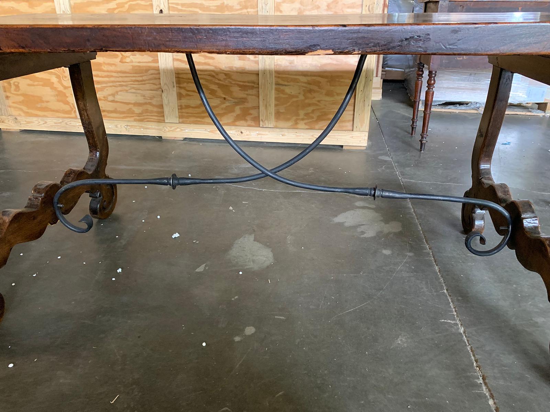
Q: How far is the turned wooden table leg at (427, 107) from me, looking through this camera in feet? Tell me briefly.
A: 9.5 feet, roughly.
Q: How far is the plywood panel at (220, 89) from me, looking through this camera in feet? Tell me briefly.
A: 9.7 feet, roughly.
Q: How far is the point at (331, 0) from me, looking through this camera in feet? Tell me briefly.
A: 9.0 feet, roughly.
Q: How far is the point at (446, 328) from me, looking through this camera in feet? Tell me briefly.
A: 5.9 feet, roughly.
